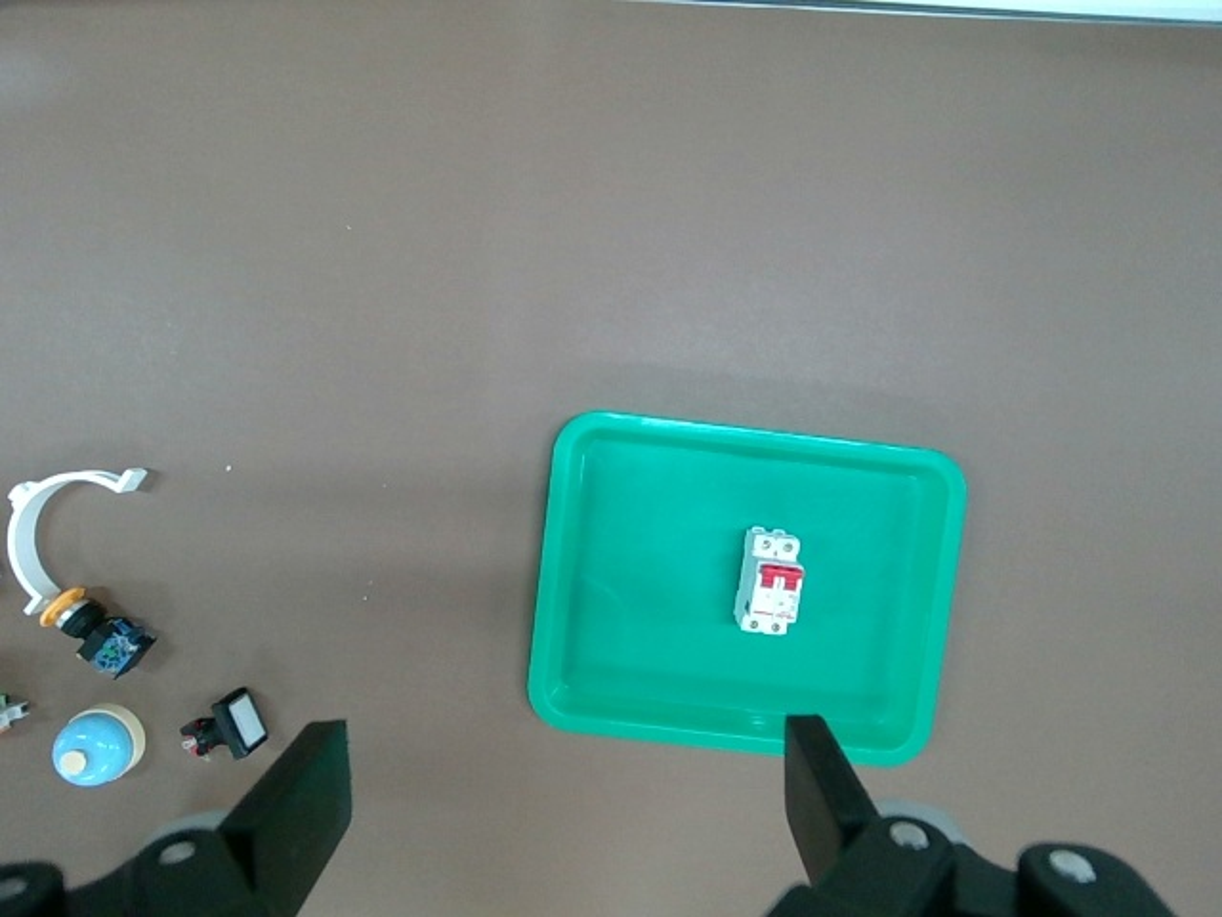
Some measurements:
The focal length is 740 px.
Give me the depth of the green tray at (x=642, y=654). Roughly 63 centimeters
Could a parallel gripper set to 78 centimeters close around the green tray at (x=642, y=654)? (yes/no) Yes
